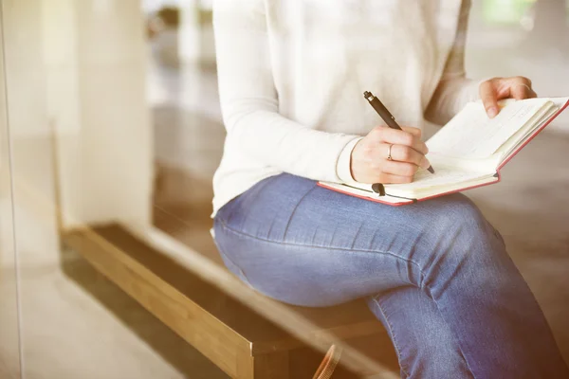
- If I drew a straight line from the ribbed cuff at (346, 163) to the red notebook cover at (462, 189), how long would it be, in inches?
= 6.2
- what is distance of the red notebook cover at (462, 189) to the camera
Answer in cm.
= 116.5
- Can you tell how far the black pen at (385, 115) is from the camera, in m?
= 1.228
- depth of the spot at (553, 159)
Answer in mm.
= 1289
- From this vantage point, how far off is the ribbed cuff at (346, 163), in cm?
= 124.3
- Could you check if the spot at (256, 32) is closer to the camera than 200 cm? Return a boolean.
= true
